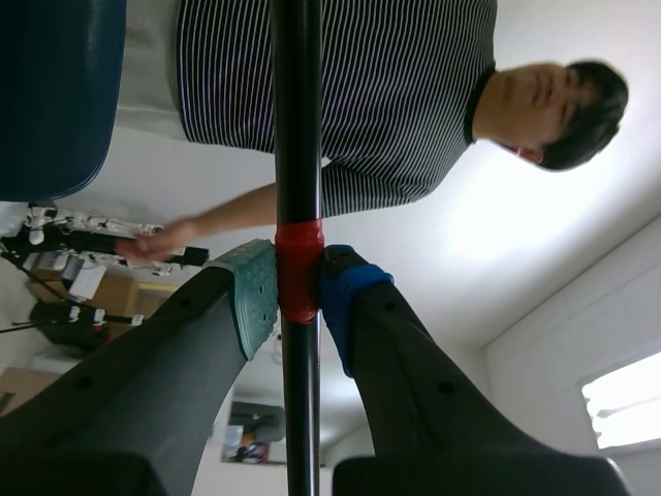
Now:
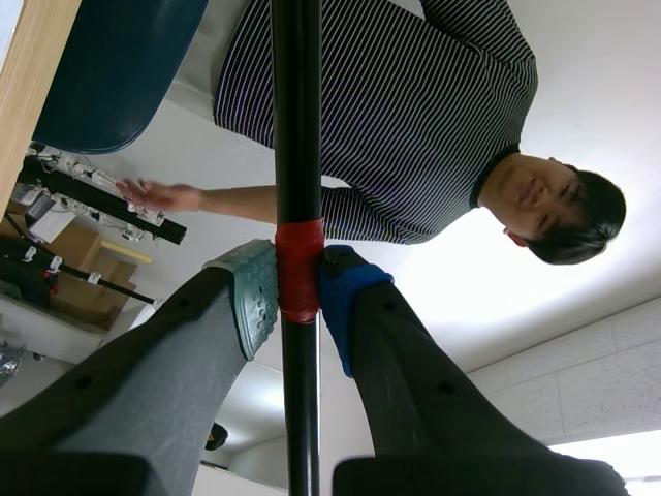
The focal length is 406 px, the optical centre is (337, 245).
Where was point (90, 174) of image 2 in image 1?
[104, 224]
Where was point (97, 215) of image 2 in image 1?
[124, 261]
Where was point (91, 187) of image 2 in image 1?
[109, 236]
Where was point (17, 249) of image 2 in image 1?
[61, 312]
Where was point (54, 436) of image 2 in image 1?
on the gripper
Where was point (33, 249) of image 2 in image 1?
[76, 308]
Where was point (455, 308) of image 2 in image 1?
[495, 252]
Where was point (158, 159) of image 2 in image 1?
[163, 192]
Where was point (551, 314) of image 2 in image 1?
[595, 231]
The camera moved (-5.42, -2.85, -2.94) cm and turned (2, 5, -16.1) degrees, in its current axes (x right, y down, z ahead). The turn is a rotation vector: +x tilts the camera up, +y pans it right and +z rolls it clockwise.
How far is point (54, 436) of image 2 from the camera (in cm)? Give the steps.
In image 1: it moves with the camera, so can't triangulate
Estimated depth: about 5.2 cm
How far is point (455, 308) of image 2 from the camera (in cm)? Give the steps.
In image 1: (495, 252)
Lens distortion: small
Corrected for the turn = (495, 252) rotated by (-2, -5, 16.1) degrees = (447, 303)
Parallax in x = 447 - 455 = -8 px, too small to triangulate
Estimated depth: about 204.7 cm
